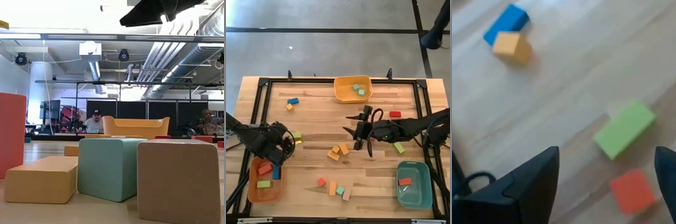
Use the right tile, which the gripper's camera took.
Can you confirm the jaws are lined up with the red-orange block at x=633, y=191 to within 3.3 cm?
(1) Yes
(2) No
2
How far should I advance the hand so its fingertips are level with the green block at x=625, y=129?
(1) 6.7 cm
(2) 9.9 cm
2
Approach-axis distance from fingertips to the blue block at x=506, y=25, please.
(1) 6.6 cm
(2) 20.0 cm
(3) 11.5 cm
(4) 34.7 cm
2
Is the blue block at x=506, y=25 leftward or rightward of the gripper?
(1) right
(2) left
2
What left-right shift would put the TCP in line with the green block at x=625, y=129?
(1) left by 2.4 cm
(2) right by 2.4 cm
2
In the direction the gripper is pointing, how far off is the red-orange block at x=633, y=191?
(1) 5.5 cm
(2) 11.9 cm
1
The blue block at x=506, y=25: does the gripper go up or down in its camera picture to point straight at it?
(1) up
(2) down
1
